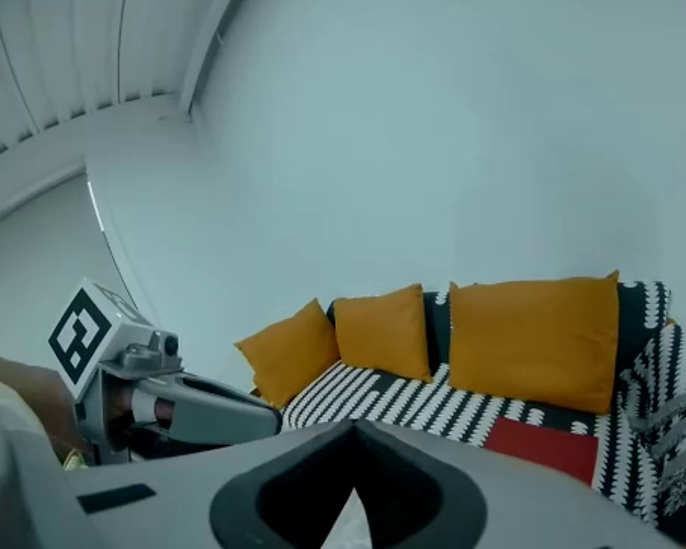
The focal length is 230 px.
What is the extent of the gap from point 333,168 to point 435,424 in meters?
1.185

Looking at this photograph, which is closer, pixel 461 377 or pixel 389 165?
pixel 461 377

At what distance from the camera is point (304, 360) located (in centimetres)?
111.3

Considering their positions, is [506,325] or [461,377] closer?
[506,325]

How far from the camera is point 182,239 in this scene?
164.1 cm

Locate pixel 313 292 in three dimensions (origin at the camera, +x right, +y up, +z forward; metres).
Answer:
(-0.210, -0.127, 1.608)

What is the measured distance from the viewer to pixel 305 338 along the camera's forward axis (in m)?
1.149

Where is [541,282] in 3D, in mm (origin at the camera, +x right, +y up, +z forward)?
(583, -4, 541)

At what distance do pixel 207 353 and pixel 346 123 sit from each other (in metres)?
1.891

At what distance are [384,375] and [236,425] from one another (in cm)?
94.3

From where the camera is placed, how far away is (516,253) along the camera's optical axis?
662mm

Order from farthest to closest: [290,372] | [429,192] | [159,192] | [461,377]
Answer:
[159,192], [290,372], [429,192], [461,377]

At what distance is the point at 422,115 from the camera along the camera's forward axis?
745 millimetres

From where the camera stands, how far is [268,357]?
1.036 meters

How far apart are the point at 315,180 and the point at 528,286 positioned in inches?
43.52

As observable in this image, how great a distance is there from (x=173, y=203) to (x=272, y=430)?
209.9 cm

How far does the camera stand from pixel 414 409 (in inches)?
27.46

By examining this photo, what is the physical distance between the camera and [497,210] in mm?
672

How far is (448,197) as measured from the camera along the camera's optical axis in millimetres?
783

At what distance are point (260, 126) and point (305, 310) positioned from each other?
125.9cm

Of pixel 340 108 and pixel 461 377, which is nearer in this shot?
pixel 461 377

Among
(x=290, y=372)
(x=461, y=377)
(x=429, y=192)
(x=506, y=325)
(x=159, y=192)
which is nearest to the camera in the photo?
(x=506, y=325)

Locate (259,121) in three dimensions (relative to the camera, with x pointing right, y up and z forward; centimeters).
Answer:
(-56.1, 103.7, 138.4)
